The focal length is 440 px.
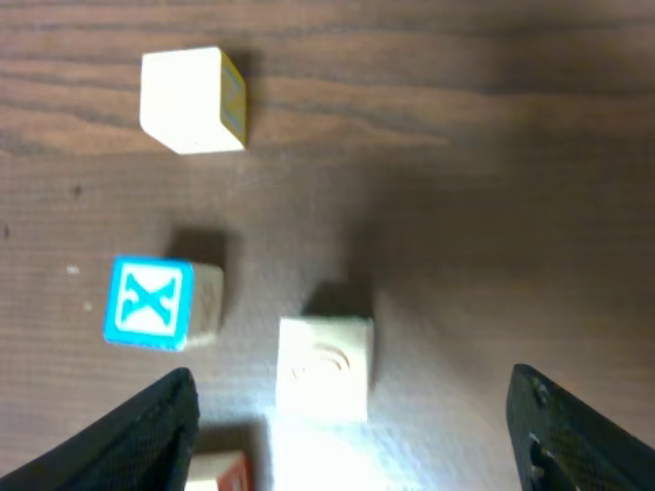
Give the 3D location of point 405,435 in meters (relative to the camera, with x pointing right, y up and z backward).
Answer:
(0.030, -0.072, -0.166)

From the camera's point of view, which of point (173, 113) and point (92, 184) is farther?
point (92, 184)

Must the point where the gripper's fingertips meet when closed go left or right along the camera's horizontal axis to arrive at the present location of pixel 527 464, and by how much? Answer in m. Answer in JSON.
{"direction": "right", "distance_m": 0.039}

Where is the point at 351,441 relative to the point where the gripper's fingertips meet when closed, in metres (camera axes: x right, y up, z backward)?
(0.006, -0.041, -0.074)

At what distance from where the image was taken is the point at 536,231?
0.550ft

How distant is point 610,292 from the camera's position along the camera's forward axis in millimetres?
161

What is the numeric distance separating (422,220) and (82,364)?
154 millimetres

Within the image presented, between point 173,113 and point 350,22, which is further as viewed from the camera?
point 350,22

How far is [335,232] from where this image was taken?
0.179 meters

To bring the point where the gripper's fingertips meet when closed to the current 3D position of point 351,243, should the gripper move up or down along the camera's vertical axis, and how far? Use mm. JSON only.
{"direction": "up", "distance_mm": 35}

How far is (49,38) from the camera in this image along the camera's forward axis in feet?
0.693

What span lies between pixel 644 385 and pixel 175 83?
0.670ft

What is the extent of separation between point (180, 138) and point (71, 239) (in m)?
0.070

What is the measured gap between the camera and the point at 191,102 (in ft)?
0.534

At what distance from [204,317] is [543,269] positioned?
129 mm

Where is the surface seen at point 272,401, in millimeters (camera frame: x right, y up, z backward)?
(-22, -62, -175)

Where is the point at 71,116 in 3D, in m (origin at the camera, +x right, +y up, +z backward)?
(-0.116, 0.059, -0.204)

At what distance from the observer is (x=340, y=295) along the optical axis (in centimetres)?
17.6

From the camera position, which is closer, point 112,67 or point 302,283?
point 302,283

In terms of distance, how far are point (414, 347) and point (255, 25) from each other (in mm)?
154

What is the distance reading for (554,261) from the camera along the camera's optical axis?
165 mm

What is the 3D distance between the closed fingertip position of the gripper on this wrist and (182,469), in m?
0.037

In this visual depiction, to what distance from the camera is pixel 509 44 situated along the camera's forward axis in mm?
178

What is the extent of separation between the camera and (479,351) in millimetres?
166
